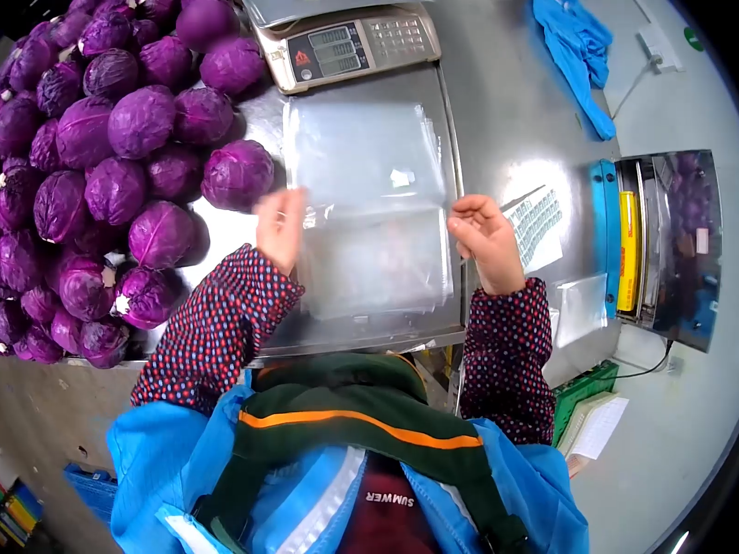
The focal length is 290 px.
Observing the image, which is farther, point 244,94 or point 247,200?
point 244,94

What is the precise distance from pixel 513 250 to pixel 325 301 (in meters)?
0.321

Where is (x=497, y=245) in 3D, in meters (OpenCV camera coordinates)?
(0.136, -0.033, 0.277)

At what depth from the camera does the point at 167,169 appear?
0.327 m

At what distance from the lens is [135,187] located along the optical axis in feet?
0.945

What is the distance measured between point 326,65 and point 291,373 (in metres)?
0.525

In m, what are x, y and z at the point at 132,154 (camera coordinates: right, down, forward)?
(-0.316, -0.175, 0.259)

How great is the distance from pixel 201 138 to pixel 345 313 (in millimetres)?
388

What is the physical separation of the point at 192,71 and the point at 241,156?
0.966 ft

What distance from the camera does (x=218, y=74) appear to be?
12.94 inches

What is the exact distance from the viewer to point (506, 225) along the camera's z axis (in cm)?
28.7

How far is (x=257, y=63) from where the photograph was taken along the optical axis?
0.347 meters

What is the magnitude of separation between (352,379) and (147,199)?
1.382 feet

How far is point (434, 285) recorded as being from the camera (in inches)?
20.76

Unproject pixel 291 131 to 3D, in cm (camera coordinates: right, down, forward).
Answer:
(-12.8, -25.5, 43.5)

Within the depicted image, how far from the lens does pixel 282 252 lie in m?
0.321

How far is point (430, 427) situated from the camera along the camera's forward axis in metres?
0.243

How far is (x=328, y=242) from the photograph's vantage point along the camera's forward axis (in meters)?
0.474

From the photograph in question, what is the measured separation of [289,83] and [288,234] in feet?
0.973
